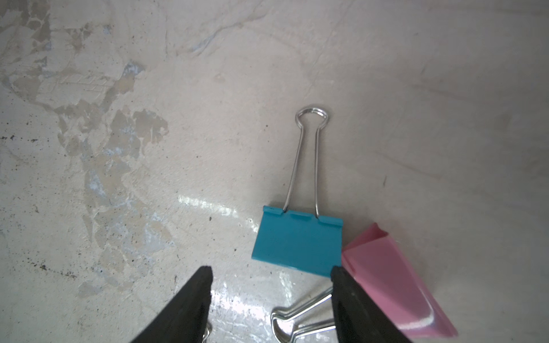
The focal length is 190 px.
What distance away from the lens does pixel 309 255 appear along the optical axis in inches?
4.33

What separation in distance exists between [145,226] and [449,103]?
230 millimetres

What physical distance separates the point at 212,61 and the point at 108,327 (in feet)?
0.760

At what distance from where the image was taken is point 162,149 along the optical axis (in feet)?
0.521

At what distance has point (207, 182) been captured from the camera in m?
0.148

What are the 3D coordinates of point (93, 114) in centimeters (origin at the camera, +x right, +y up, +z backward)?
(-16.5, 4.8, -17.8)

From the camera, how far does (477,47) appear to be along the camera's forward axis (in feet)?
0.358

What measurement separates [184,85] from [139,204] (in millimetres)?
100

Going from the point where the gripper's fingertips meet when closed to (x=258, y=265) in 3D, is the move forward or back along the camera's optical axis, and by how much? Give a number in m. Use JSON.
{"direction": "forward", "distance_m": 0.042}

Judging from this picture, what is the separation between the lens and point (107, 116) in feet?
0.569

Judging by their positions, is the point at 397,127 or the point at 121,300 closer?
the point at 397,127

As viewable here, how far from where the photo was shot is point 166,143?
0.518ft

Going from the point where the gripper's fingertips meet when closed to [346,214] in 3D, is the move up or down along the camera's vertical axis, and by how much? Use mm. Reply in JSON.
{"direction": "up", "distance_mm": 24}

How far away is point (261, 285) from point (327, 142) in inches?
4.09

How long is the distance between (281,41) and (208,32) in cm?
6.0

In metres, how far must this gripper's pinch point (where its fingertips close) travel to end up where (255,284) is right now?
0.051

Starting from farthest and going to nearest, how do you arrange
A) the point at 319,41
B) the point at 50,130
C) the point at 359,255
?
the point at 50,130, the point at 319,41, the point at 359,255

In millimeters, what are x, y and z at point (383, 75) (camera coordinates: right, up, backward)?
(70, 55, -120)

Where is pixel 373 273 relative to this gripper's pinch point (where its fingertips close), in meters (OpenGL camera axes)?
(0.054, -0.001, -0.008)

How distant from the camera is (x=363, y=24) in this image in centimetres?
12.4

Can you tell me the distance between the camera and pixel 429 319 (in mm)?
92

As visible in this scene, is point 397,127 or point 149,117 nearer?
point 397,127

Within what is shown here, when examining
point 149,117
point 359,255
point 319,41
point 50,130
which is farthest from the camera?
point 50,130

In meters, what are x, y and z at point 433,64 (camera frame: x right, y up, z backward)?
(0.096, 0.059, -0.114)

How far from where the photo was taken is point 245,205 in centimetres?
14.1

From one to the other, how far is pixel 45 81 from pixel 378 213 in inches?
12.70

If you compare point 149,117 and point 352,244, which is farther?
point 149,117
